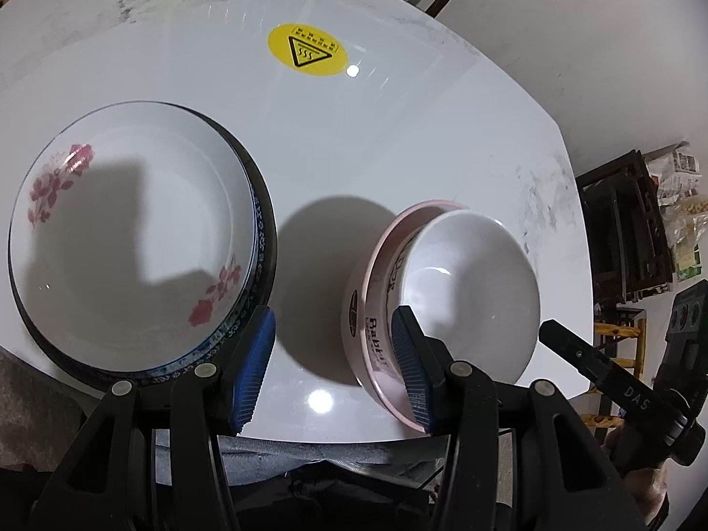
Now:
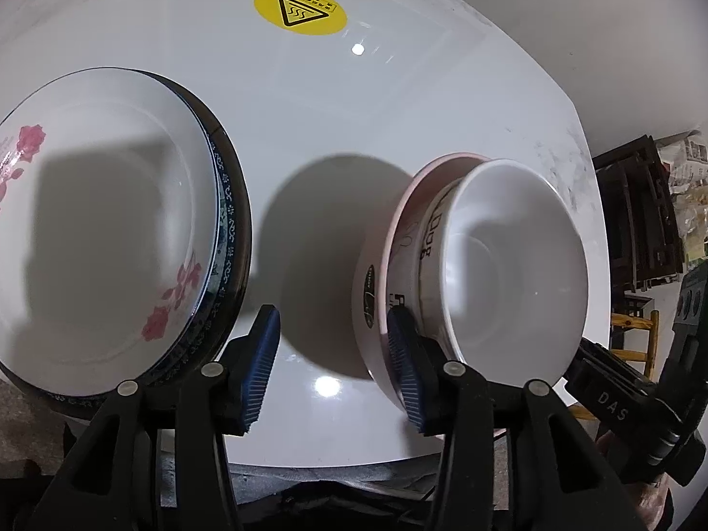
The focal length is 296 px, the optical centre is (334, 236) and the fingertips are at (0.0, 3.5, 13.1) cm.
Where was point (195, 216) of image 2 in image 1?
[233, 228]
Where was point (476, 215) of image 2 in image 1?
[442, 252]
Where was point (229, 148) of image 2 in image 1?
[258, 177]
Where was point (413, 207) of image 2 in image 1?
[387, 247]
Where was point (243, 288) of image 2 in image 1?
[270, 286]
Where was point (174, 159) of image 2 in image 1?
[213, 182]
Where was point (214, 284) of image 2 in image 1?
[249, 282]
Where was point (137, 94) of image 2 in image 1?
[181, 127]
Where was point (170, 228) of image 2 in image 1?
[210, 236]
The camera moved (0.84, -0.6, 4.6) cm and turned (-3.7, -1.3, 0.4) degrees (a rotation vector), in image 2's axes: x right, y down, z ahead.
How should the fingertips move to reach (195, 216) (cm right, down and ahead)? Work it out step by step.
Same point in image 1: (233, 228)
Lens distortion: too large to triangulate
Depth ≈ 12.9 cm
Right of the camera ≈ -6.6 cm
Down from the camera ≈ -1.0 cm
Offset = (right, down, depth) − fingertips = (-6.6, -1.0, 12.9) − (0.0, 3.5, 13.1) = (-6.6, -4.5, -0.2) cm
Between the fingers? no
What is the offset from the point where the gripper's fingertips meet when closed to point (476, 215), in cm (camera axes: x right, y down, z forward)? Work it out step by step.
Same point in image 1: (442, 252)
Lens distortion: too large to triangulate
Depth ≈ 15.8 cm
Right of the camera ≈ 8.3 cm
Down from the camera ≈ -1.2 cm
Offset = (right, down, depth) − fingertips = (8.3, -1.2, 15.8) − (0.0, 3.5, 13.1) = (8.3, -4.7, 2.7) cm
Between the fingers? no
